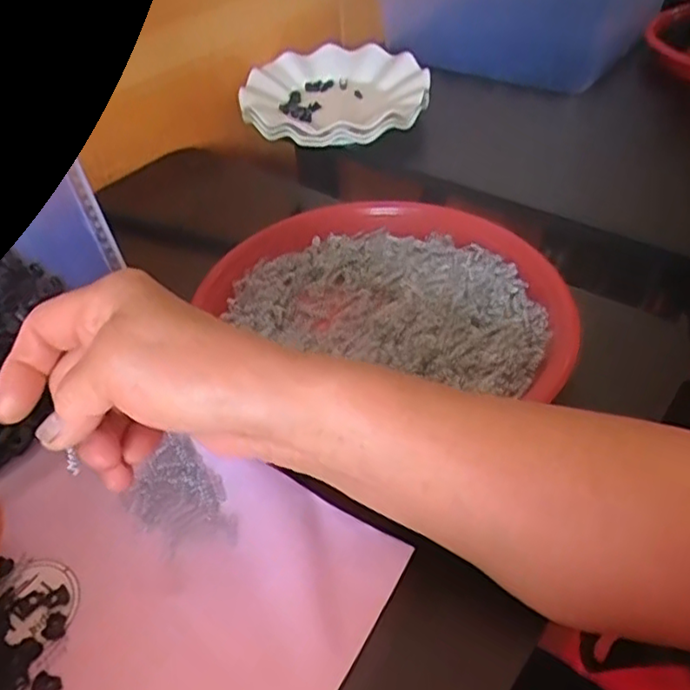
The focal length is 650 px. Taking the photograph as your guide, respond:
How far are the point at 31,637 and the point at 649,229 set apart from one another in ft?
2.835

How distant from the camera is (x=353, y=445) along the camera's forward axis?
0.268 metres

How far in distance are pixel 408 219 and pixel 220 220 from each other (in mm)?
168

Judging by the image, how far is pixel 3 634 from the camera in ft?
0.971

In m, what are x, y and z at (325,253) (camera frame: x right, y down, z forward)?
(-0.015, -0.068, 0.483)

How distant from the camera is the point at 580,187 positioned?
2.574 feet

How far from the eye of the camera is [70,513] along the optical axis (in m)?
0.340

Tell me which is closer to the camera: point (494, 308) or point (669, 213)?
point (494, 308)

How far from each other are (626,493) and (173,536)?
0.214 meters

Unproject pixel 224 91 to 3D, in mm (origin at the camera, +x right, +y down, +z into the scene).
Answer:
(-121, -255, 655)

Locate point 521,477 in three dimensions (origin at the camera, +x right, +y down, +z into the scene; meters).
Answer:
(0.071, 0.053, 0.261)

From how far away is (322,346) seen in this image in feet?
1.371

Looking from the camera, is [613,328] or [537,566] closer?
[537,566]

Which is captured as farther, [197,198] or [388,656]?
[197,198]

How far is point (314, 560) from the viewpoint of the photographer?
313 millimetres

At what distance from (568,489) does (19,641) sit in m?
0.251

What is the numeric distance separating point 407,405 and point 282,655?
12.6 centimetres

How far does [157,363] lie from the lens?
0.836ft

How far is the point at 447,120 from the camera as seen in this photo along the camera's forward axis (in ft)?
2.552

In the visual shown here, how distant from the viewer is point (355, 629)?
29.1 cm

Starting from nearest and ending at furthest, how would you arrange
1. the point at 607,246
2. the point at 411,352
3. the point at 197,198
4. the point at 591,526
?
the point at 591,526 < the point at 411,352 < the point at 607,246 < the point at 197,198

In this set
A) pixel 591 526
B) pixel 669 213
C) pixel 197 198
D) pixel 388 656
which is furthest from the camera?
pixel 669 213

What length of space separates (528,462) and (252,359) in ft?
0.391
